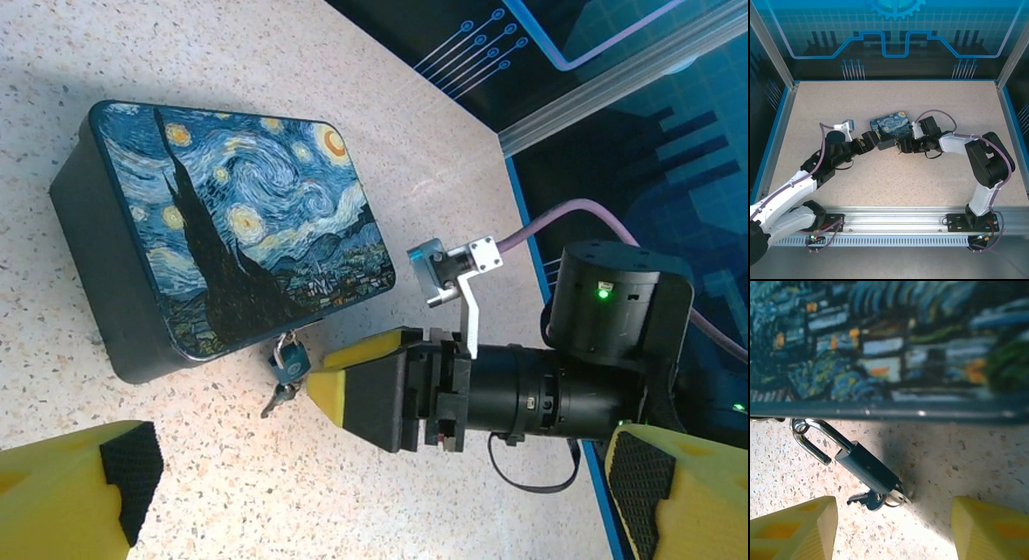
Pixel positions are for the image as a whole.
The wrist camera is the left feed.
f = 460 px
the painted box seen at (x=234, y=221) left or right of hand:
left
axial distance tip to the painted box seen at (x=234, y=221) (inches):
6
